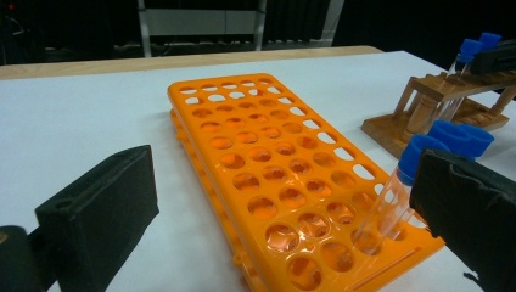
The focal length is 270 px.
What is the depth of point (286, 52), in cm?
59.0
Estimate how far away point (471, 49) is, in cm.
25.7
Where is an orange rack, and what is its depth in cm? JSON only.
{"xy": [292, 183], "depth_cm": 18.3}
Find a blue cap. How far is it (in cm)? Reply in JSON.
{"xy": [409, 155], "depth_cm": 10.6}
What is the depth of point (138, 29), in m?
1.96
